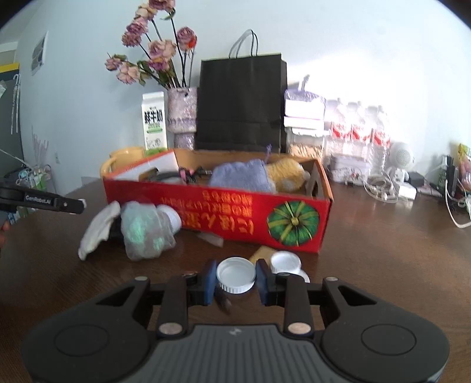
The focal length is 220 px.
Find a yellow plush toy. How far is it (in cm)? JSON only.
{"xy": [287, 174], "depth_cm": 35.5}
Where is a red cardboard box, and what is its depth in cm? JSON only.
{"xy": [278, 221], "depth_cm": 24.6}
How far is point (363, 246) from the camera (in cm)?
26.4
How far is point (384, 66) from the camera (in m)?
0.433
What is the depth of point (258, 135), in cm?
57.1
